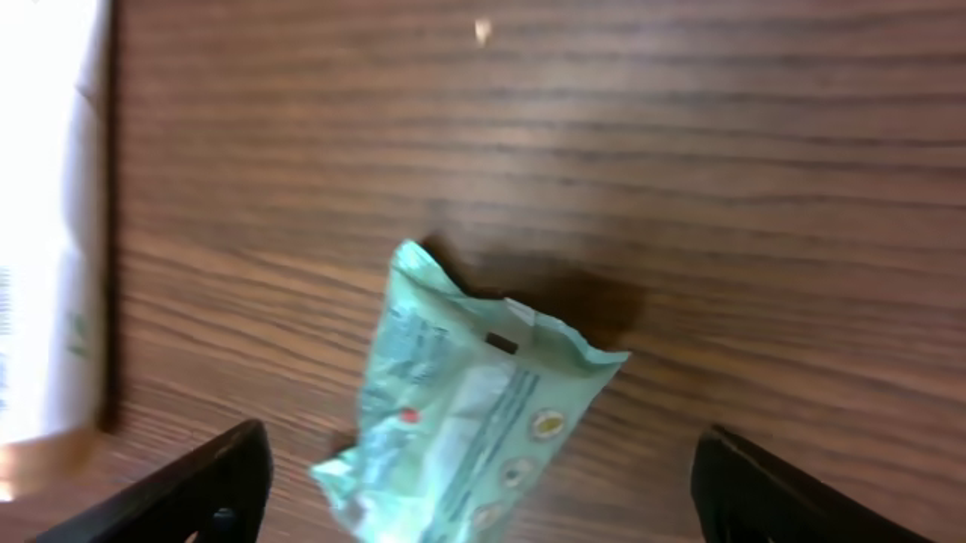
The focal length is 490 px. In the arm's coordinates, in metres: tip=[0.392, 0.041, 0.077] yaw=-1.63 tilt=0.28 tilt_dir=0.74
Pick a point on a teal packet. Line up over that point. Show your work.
Teal packet: at (488, 376)
Going straight down, the gripper lands at: (506, 368)
Gap right in the picture ≈ -0.005 m
Gap up in the picture ≈ -0.003 m
Picture right, in the arm's axes = (cos(yaw), sin(yaw)) = (cos(-1.63), sin(-1.63)) = (-0.059, -0.998)
Picture up, in the arm's axes = (-sin(yaw), cos(yaw)) = (0.998, -0.059)
Move = gap right * picture right + gap up * picture up = -0.005 * (-0.059, -0.998) + (-0.003) * (0.998, -0.059) = (-0.003, 0.005) m
New position = tip + move = (0.392, 0.041) + (-0.003, 0.005) = (0.389, 0.046) m
Length of the move = sqrt((-0.003)^2 + 0.005^2) = 0.006 m
Lined up before moving (within 0.02 m)? 0.006 < 0.02, so yes
